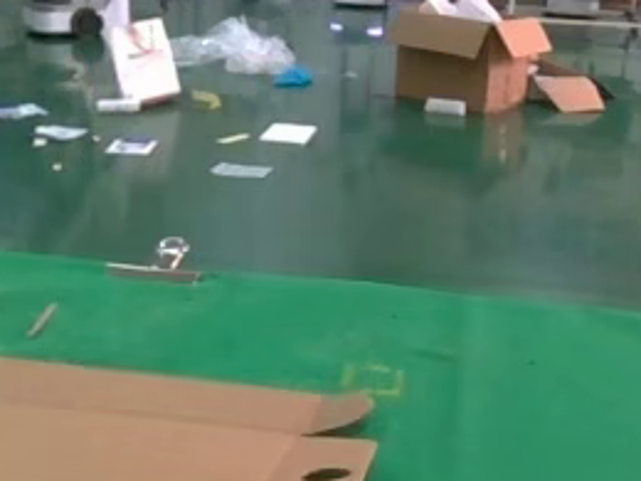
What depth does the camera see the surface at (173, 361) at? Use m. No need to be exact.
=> 0.65
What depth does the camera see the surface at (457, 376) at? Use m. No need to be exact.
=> 0.63
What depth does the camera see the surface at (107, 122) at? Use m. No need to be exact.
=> 3.87
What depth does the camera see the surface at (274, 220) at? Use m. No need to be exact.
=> 3.03
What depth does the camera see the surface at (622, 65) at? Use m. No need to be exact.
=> 4.88
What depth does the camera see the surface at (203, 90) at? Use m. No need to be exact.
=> 4.30
